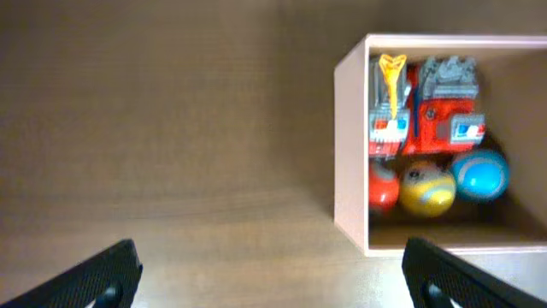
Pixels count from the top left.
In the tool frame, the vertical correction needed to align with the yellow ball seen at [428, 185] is 3.3in down.
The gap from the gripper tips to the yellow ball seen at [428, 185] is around 9.9in.
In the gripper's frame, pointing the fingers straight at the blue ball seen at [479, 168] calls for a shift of 8.4in right and 2.6in down.
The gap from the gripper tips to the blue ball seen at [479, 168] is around 11.4in.
